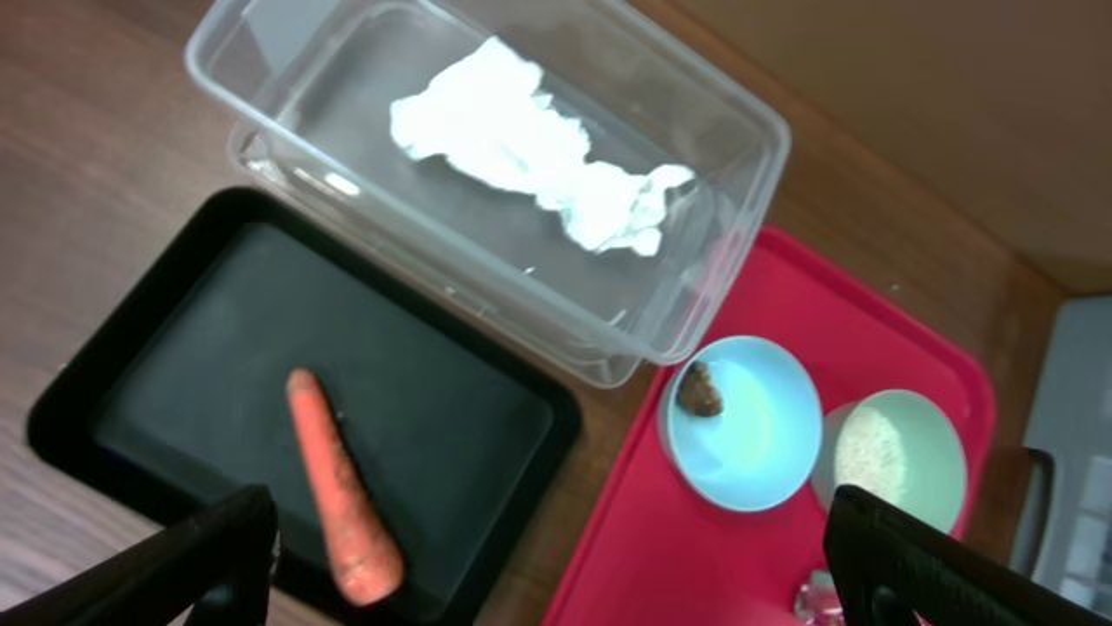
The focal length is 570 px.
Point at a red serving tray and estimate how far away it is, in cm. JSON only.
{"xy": [681, 562], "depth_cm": 41.3}
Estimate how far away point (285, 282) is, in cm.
37.2
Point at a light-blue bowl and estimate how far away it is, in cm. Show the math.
Position in the image: (742, 452)
Edge pixels: (688, 481), (802, 367)
Size in pixels = √((802 − 688)² + (481 − 367)²) = 161 px
True size ≈ 11.9 cm
Distance from the camera = focal length × true size ÷ size in pixels = 570 × 11.9 ÷ 161 = 42.1 cm
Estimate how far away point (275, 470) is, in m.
0.355
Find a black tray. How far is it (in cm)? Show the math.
Position in the image: (160, 418)
Edge pixels: (118, 306), (519, 532)
Size in pixels = √((519 − 118)² + (532 − 306)²) = 460 px
True size ≈ 27.6 cm
Distance from the camera = focal length × true size ÷ size in pixels = 570 × 27.6 ÷ 460 = 34.2 cm
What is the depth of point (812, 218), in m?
0.491
